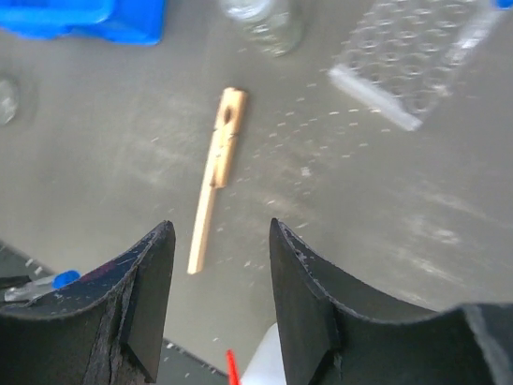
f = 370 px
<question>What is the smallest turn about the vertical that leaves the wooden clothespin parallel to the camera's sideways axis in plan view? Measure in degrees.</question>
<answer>75°</answer>
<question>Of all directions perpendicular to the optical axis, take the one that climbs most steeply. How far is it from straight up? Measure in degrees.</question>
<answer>73°</answer>
